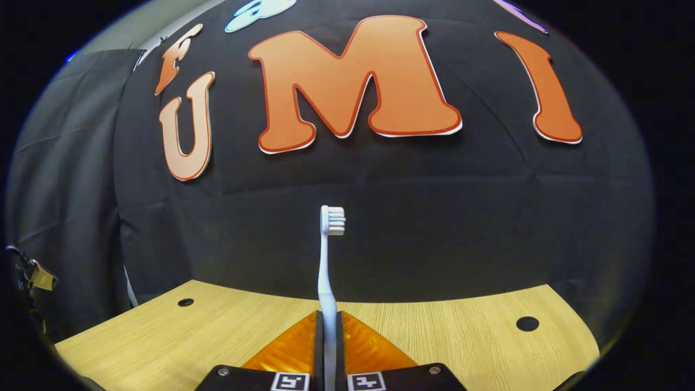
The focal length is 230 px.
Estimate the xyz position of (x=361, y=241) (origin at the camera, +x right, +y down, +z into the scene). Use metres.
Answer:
(0.029, 0.102, 0.422)

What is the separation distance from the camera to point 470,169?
34.4 cm

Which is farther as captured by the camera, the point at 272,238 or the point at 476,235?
the point at 272,238

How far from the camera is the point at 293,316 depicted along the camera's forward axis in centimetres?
38.2

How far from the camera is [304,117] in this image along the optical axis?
0.402 meters

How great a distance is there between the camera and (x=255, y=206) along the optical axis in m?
0.469

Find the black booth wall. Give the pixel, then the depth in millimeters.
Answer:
(434,227), 382 millimeters

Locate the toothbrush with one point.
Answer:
(324, 264)

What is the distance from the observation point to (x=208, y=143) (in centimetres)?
46.8

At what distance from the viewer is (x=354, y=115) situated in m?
0.376

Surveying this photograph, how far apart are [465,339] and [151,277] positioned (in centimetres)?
87.8

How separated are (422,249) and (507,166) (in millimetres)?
244

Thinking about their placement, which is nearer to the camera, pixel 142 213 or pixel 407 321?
pixel 407 321

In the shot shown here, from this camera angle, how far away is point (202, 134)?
1.541 feet

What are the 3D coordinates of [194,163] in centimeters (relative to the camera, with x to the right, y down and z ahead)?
(-41.0, -11.2, 49.2)

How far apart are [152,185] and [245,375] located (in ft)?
2.718

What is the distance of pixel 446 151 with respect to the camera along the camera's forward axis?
13.80 inches

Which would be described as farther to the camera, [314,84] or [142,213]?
[142,213]

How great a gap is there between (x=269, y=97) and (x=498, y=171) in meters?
0.474
